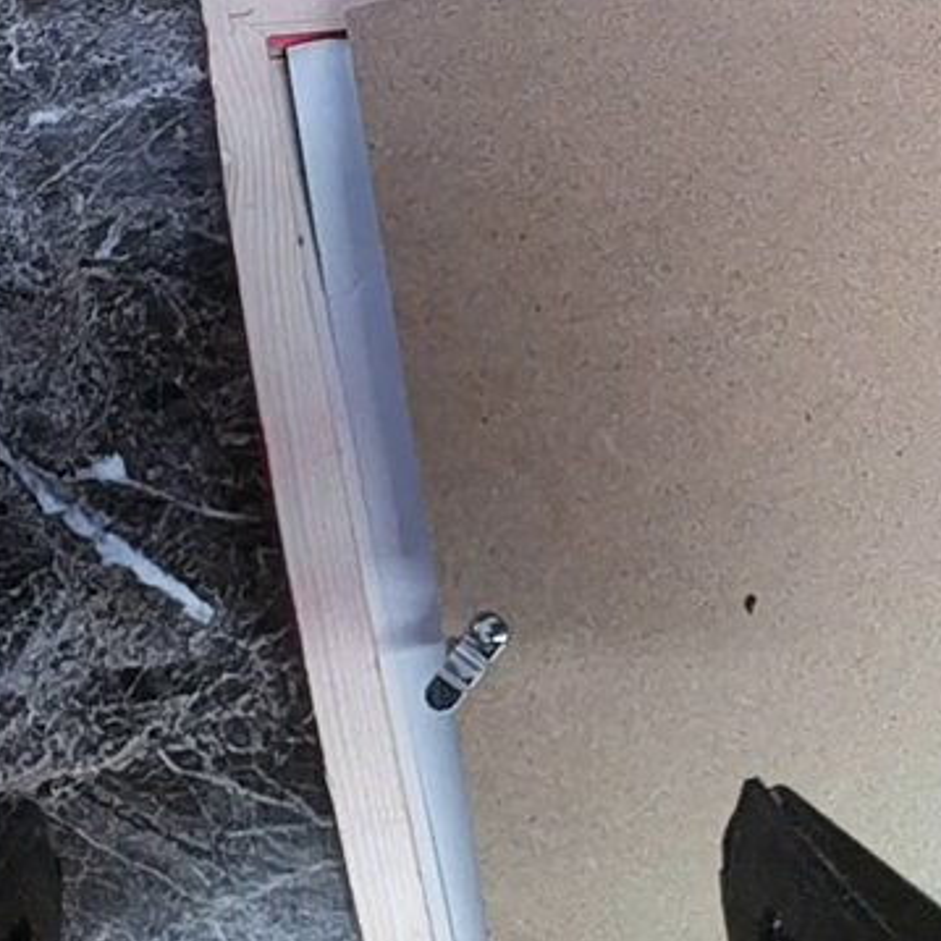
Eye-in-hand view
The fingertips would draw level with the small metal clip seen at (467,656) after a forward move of 0.08 m.
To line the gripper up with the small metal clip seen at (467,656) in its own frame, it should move 0.02 m to the right and 0.04 m down.
